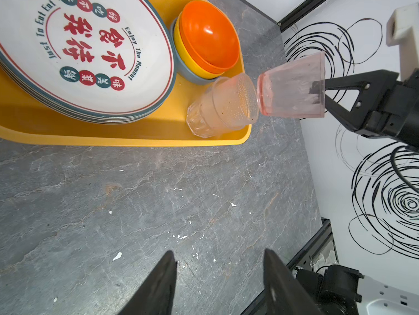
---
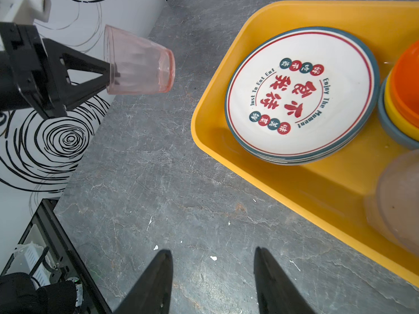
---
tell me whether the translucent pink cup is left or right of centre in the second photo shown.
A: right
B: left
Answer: B: left
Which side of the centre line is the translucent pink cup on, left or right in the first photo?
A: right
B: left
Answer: A: right
